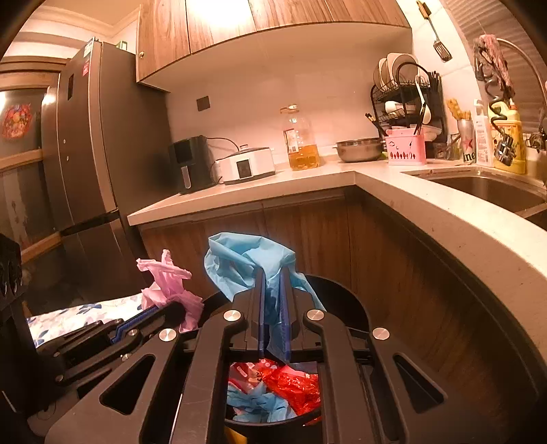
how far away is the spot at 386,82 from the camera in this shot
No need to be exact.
76 cm
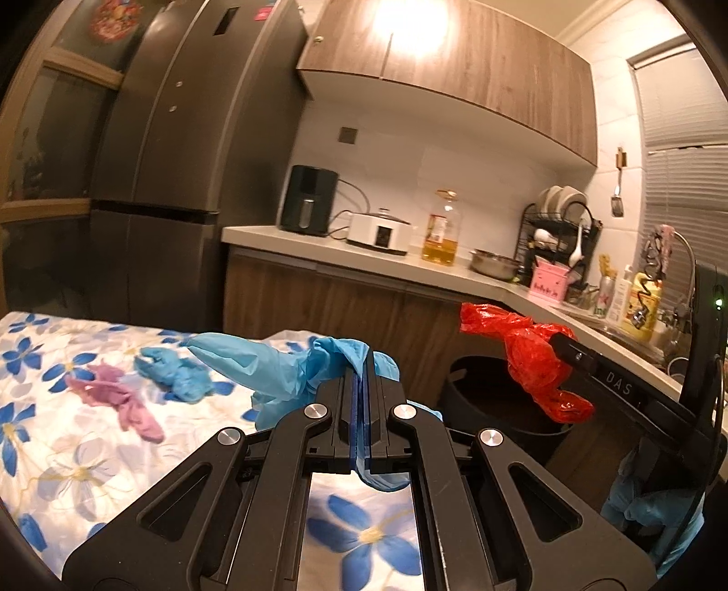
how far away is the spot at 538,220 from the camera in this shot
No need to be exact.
121 cm
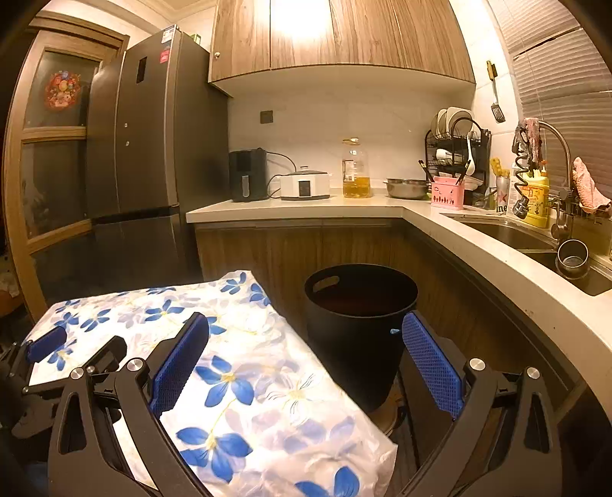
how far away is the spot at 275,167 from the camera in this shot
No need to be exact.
146 cm
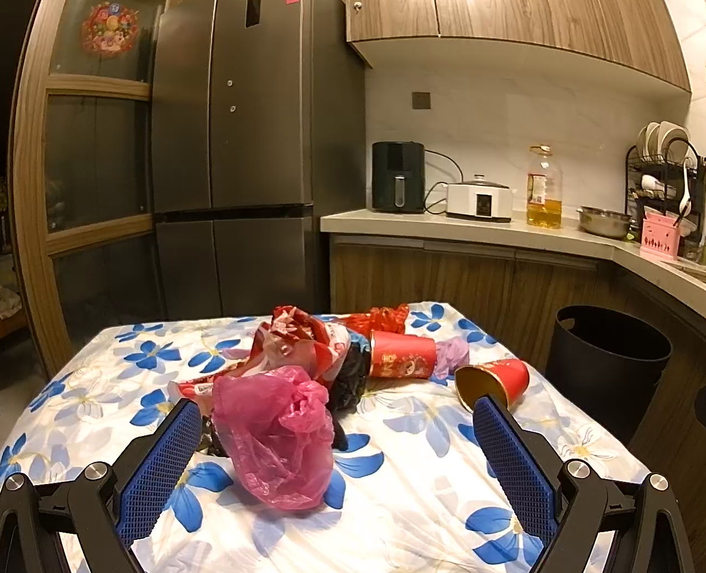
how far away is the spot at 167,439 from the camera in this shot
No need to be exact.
8 cm
